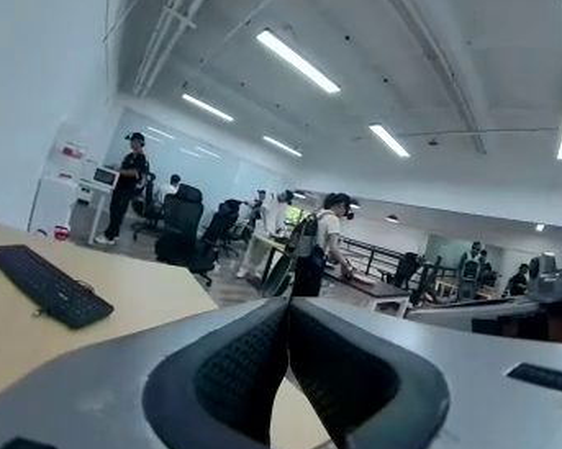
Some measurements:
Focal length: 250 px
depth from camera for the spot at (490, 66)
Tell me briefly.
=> About 2.0 m.
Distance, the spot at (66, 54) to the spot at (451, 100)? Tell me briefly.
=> Around 4.2 m, point to point.
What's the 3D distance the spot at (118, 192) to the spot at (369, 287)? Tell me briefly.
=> Straight line: 3.3 m.
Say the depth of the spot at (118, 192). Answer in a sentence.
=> It's 3.1 m away.
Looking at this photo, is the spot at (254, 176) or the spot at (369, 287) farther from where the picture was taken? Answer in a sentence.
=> That would be the spot at (254, 176).
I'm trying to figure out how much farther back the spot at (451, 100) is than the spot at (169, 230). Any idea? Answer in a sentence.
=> The gap is 0.6 m.
